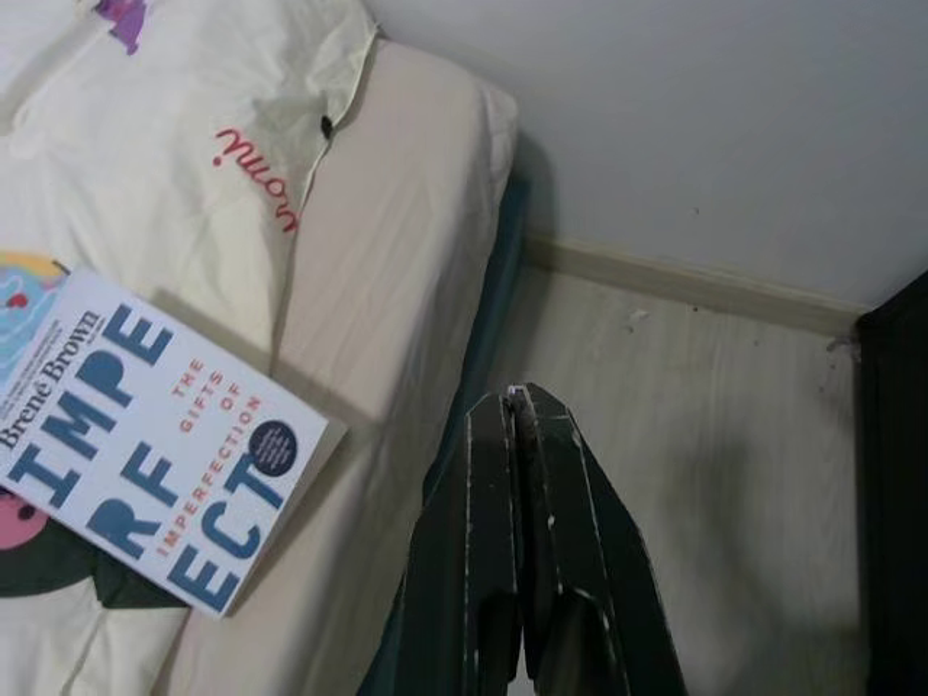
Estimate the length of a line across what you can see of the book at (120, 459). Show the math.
Actual size ≈ 13.8 cm
Edge pixels: (75, 531), (199, 336)
Apparent size = √((199 - 75)² + (531 - 336)²) = 231 px
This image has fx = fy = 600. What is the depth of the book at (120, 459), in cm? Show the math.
Distance = focal length × actual size / apparent size = 600 × 13.8 / 231 = 35.8 cm
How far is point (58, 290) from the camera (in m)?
0.42
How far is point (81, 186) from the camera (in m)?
0.45
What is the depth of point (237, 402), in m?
0.37
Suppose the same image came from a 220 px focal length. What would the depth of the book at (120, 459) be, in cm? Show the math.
Distance = focal length × actual size / apparent size = 220 × 13.8 / 231 = 13.1 cm
